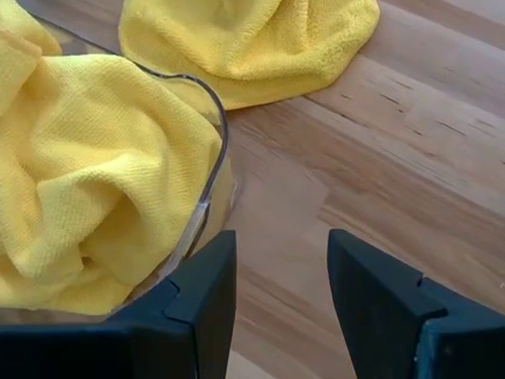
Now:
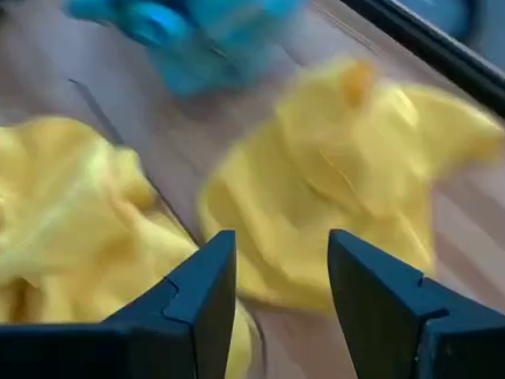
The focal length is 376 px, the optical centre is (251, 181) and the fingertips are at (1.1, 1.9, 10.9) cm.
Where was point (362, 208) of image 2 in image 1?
out of view
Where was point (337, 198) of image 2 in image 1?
out of view
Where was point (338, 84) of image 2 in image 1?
out of view
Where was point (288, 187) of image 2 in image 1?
out of view
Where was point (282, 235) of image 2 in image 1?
[214, 43]
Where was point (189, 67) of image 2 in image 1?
out of view
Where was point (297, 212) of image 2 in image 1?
[222, 14]
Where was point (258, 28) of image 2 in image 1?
out of view
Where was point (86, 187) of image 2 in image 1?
out of view
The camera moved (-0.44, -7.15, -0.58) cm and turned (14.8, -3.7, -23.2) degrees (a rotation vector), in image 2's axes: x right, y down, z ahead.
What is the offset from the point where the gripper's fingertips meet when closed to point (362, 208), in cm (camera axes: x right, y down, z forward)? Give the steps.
In image 1: out of view, so can't triangulate
Depth: about 28.4 cm
Right of the camera = (x - centre x) * depth / focal length = (362 - 251) * 28.4 / 376 = 8.4 cm
Down from the camera = (y - centre y) * depth / focal length = (208 - 181) * 28.4 / 376 = 2.0 cm
From the fingertips = (right, down, depth) - fingertips = (8.4, 2.0, 28.4) - (1.1, 1.9, 10.9) = (7.3, 0.1, 17.5) cm
Between the fingers? no
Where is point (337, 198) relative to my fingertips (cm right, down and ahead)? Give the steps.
In image 1: out of view, so can't triangulate
Depth: about 29.1 cm
Right of the camera = (x - centre x) * depth / focal length = (337 - 251) * 29.1 / 376 = 6.7 cm
Down from the camera = (y - centre y) * depth / focal length = (198 - 181) * 29.1 / 376 = 1.3 cm
From the fingertips = (right, down, depth) - fingertips = (6.7, 1.3, 29.1) - (1.1, 1.9, 10.9) = (5.6, -0.6, 18.2) cm
Between the fingers? no
